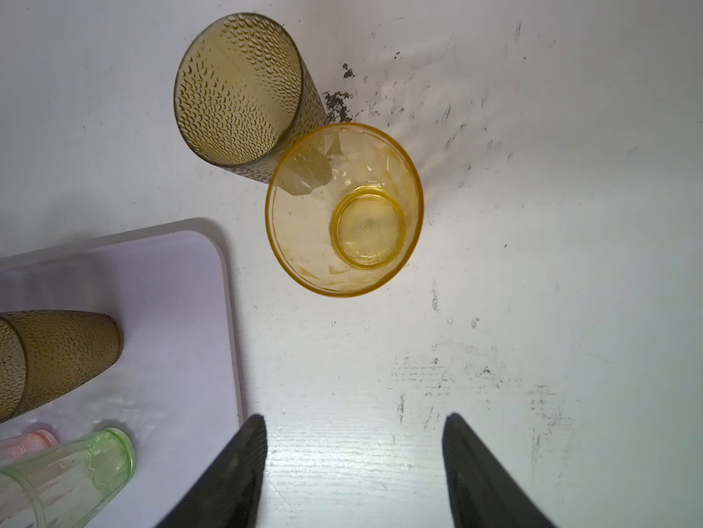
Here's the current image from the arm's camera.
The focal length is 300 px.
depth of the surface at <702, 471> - 0.189 m
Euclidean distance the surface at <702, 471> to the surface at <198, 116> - 0.378 m
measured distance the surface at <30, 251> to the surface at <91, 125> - 0.141 m
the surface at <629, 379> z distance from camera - 0.198 m
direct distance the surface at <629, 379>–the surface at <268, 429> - 0.272 m
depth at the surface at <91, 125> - 0.301 m
